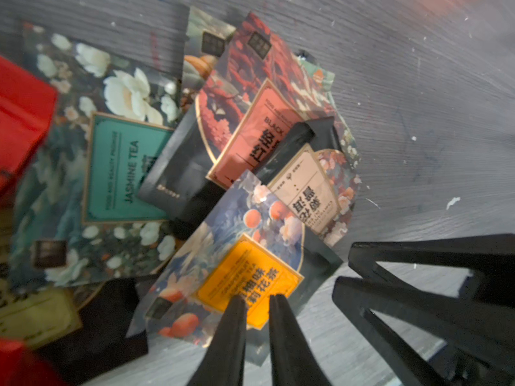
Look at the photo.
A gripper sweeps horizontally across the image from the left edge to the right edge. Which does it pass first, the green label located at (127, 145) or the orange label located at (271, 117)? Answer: the green label
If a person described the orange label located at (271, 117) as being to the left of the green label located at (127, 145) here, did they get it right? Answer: no
